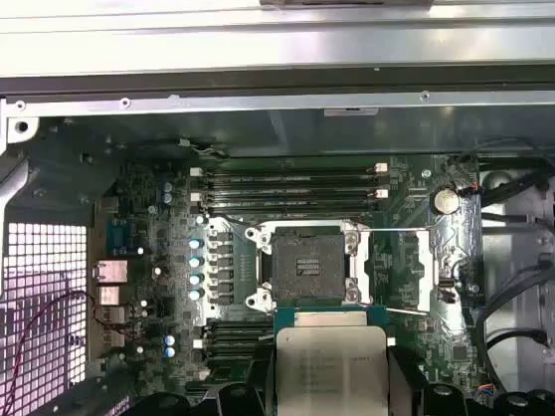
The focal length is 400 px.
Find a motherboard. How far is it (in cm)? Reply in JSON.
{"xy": [218, 241], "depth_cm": 32.4}
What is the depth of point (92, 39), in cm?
34.3
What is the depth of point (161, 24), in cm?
35.9
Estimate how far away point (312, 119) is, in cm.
23.3
